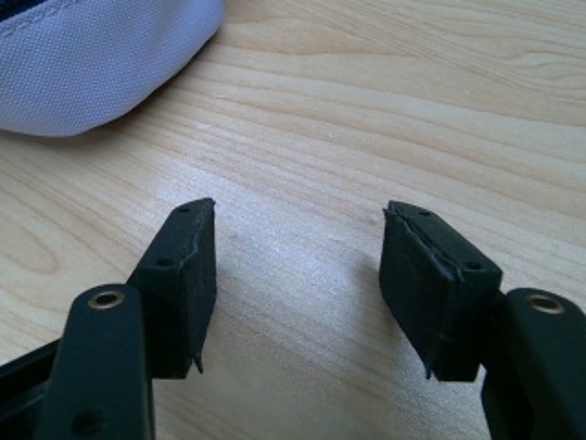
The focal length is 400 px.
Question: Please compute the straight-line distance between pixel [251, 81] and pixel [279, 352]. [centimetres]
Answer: 9.7 cm

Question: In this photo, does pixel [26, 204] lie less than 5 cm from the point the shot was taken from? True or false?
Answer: False

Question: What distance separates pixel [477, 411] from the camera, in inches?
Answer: 3.8 in

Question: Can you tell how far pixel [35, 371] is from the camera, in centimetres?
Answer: 5.9 cm

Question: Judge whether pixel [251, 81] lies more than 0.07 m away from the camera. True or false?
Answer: True

